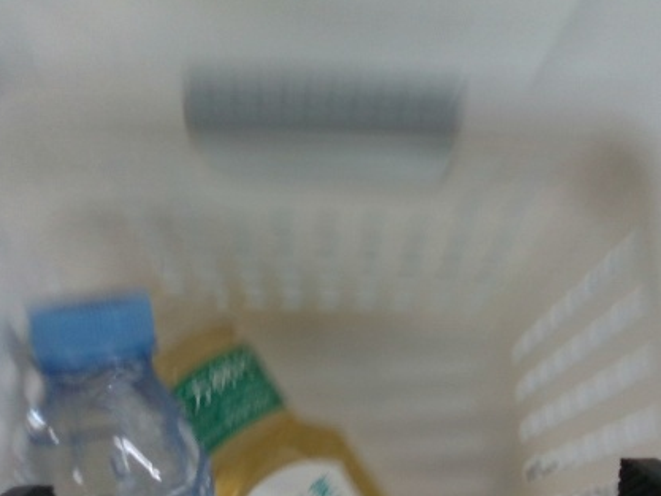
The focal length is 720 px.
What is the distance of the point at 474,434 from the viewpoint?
0.31 metres

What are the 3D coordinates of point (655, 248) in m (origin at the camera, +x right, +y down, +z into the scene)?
(0.094, 0.000, 0.205)

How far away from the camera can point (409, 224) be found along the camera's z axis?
0.25 metres

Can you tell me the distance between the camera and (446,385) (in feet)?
1.03

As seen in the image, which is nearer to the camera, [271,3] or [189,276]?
[271,3]

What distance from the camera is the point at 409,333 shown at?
32.0 centimetres

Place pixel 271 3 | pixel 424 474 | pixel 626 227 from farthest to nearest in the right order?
1. pixel 424 474
2. pixel 271 3
3. pixel 626 227

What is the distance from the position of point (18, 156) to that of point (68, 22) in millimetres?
77

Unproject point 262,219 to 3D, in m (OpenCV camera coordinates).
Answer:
(-0.024, -0.010, 0.256)

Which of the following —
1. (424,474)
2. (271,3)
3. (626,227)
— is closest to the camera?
(626,227)

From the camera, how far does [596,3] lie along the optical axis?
0.23 m

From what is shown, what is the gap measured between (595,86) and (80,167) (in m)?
0.19

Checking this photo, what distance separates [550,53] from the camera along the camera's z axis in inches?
10.09

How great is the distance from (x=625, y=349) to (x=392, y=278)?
0.10 meters

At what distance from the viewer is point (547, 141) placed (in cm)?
20.5

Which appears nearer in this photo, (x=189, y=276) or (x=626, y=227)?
(x=626, y=227)

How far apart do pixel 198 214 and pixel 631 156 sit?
0.14m

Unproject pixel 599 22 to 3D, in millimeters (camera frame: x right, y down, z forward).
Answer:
(90, -76, 238)

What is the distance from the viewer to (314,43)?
0.27m

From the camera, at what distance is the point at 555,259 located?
260 mm

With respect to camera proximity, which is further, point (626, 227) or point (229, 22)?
point (229, 22)

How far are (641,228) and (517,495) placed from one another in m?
0.14
